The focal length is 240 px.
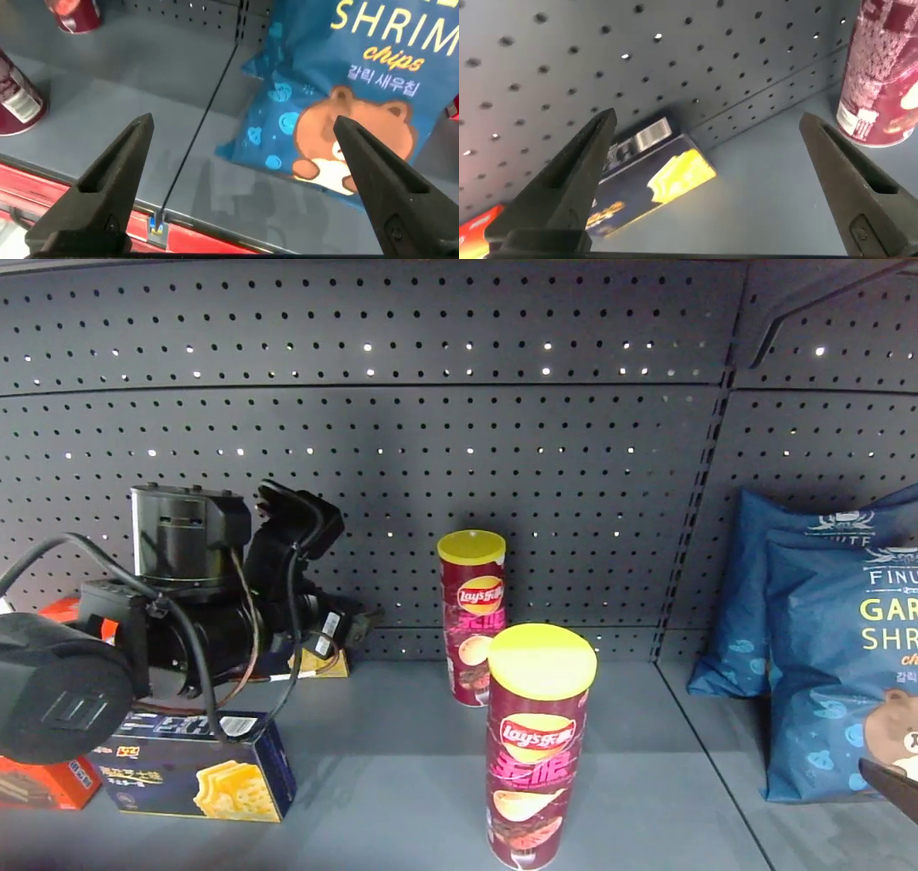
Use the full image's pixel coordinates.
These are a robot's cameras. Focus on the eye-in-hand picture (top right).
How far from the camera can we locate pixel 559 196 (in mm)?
75

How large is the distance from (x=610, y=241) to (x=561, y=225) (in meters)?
0.239

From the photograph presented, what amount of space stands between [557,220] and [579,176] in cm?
1.8

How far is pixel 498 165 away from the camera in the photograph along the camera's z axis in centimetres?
20.8

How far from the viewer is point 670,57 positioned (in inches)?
7.29

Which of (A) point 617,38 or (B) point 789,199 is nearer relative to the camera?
(A) point 617,38

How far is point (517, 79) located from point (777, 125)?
0.254 m

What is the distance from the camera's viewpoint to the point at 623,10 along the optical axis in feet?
0.490

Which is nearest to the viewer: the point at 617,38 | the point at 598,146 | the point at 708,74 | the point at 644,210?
the point at 598,146

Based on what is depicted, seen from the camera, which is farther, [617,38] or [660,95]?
[660,95]

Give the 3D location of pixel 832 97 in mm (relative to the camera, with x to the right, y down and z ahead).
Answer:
(168, -37, 277)

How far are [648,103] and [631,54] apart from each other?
0.051m

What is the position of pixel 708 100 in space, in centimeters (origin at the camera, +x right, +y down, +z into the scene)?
(2.0, -2.9, 23.3)

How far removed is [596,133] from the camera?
4.04 inches

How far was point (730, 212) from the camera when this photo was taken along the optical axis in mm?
252

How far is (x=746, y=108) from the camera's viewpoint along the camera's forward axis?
0.260 m

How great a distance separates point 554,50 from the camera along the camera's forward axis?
0.154m
